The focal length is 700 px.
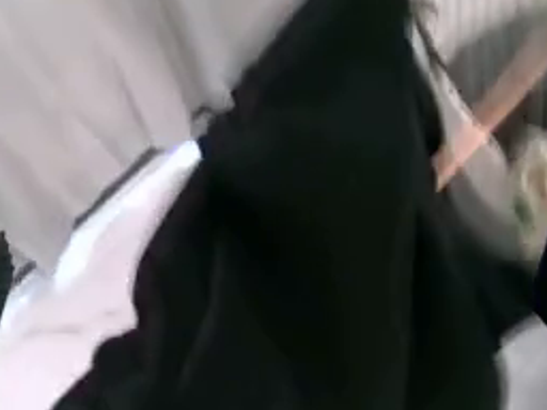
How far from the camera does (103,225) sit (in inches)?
60.80

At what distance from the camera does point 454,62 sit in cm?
122.2

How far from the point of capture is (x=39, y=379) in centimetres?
134.3

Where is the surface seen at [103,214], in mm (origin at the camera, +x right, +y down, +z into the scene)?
(-383, 24, 1551)

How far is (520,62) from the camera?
4.234 ft

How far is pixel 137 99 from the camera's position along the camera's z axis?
1.515 m

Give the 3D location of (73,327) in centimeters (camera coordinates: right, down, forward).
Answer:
(-41.4, 25.6, 140.0)

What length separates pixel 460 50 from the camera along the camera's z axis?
1.224 m

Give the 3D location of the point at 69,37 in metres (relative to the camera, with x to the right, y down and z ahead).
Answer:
(-0.404, -0.329, 1.383)

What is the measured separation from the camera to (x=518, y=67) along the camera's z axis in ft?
4.265

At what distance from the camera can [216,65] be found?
5.004 feet

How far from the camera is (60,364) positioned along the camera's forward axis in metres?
1.351
